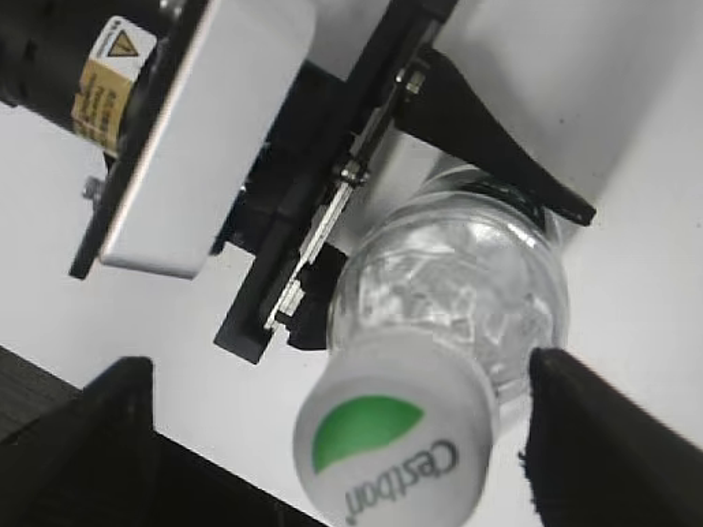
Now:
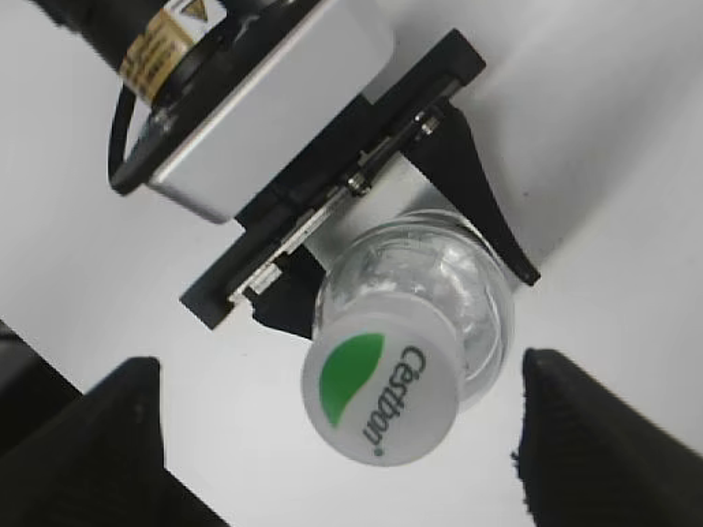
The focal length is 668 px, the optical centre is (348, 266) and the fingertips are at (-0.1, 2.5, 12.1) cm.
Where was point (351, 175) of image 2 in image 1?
[343, 166]
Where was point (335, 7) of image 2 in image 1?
[224, 6]
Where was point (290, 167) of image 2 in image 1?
[251, 185]
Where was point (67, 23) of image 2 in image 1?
[16, 103]
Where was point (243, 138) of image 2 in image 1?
[178, 185]
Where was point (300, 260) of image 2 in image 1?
[329, 264]
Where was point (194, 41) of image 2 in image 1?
[132, 80]
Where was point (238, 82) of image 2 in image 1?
[151, 124]
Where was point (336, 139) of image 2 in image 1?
[307, 132]
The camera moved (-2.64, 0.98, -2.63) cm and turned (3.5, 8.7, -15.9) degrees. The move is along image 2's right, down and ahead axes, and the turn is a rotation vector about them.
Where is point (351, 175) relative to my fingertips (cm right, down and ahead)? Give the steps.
In image 1: (343, 166)
Lens distortion: small
Corrected for the turn = (343, 166) rotated by (-3.5, -8.7, 15.9) degrees = (265, 195)
Disparity in x = 265 - 351 = -86 px
Pixels from centre = 265 - 348 = -83 px
Depth = (focal length * move right - pixels from centre * move ahead) / disparity = (668 * (-2.64) - (-83) * (-2.63)) / (-86) = (-1763.52 - 218.29) / (-86) = -1981.81 / (-86) = 23.0 cm
Right of the camera = (x - centre x) * depth / focal length = (351 - 348) * 23.0 / 668 = 0.1 cm
Down from the camera = (y - centre y) * depth / focal length = (175 - 266) * 23.0 / 668 = -3.1 cm
From the fingertips = (right, down, depth) - fingertips = (0.1, -3.1, 23.0) - (-0.1, 2.5, 12.1) = (0.2, -5.6, 10.9) cm
Is that point where the fingertips would close? no
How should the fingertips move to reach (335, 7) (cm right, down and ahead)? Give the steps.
In image 1: (224, 6)
Lens distortion: small
Corrected for the turn = (224, 6) rotated by (-3.5, -8.7, 15.9) degrees = (193, 6)
Disparity in x = 193 - 335 = -142 px
Pixels from centre = 193 - 348 = -155 px
Depth = (focal length * move right - pixels from centre * move ahead) / disparity = (668 * (-2.64) - (-155) * (-2.63)) / (-142) = (-1763.52 - 407.65) / (-142) = -2171.17 / (-142) = 15.3 cm
Right of the camera = (x - centre x) * depth / focal length = (335 - 348) * 15.3 / 668 = -0.3 cm
Down from the camera = (y - centre y) * depth / focal length = (7 - 266) * 15.3 / 668 = -5.9 cm
From the fingertips = (right, down, depth) - fingertips = (-0.3, -5.9, 15.3) - (-0.1, 2.5, 12.1) = (-0.2, -8.4, 3.2) cm
Is that point where the fingertips would close? no
